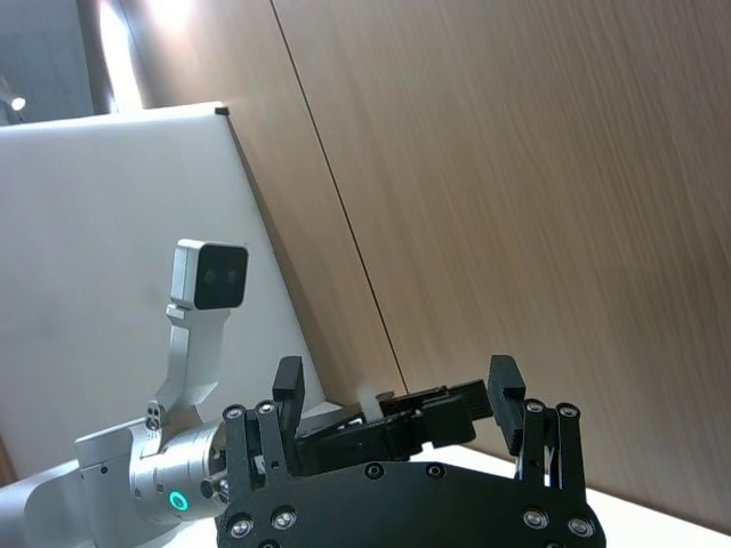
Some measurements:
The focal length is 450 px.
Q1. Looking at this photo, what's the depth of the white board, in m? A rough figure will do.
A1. 0.76 m from the camera.

